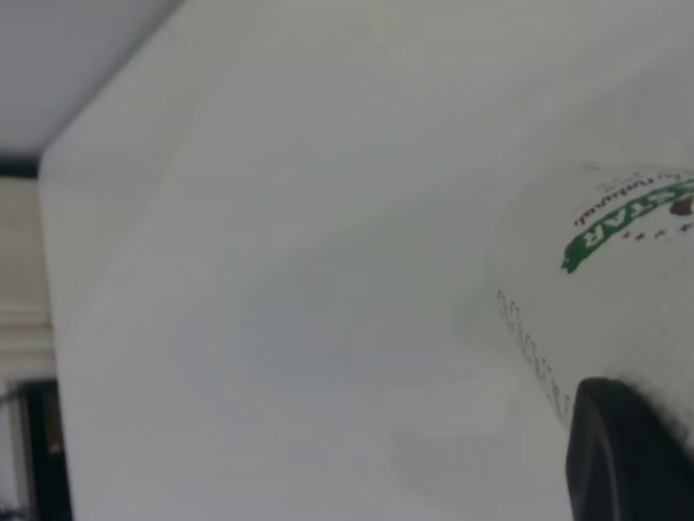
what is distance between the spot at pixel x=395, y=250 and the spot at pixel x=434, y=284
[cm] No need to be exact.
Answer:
3 centimetres
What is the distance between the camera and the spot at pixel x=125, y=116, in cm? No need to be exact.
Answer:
52 centimetres
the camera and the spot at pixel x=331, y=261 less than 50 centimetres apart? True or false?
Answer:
true
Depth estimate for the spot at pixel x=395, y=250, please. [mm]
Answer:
320 millimetres
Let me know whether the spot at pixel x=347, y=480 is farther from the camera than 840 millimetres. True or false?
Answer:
false
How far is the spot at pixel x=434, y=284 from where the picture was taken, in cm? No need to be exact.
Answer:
30 centimetres
